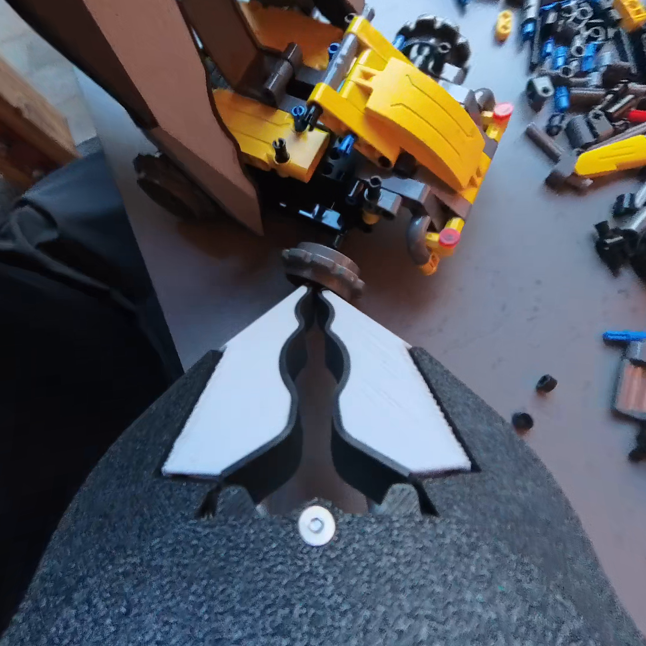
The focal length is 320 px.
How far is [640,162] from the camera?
16.0cm

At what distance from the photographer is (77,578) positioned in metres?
0.049

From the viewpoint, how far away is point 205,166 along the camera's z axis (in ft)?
0.396

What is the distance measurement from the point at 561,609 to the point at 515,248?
154 millimetres

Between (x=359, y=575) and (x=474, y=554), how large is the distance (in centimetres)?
1.8

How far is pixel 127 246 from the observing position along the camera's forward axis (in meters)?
0.274

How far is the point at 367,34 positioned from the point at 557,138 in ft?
0.396

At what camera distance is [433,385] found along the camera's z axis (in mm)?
84

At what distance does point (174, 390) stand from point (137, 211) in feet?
0.447

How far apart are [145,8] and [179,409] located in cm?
11.2

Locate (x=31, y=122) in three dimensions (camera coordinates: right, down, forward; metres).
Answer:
(-0.725, -0.500, 0.788)

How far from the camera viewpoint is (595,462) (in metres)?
0.143

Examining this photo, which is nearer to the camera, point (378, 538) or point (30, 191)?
point (378, 538)

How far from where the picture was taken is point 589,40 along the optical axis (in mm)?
177

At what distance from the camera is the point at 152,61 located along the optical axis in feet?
0.317

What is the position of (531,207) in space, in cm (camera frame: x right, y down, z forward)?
(10.7, -5.9, 16.5)

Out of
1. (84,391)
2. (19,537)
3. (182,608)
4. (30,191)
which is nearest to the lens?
(182,608)

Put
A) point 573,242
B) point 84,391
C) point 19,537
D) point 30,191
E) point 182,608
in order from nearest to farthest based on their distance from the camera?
1. point 182,608
2. point 19,537
3. point 573,242
4. point 84,391
5. point 30,191

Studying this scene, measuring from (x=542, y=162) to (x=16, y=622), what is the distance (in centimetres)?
23.8

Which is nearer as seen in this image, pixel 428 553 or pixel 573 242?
pixel 428 553

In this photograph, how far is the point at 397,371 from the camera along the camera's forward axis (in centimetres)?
8.9

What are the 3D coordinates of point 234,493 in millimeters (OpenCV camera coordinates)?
(-16, 31, 59)

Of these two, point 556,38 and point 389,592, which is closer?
point 389,592
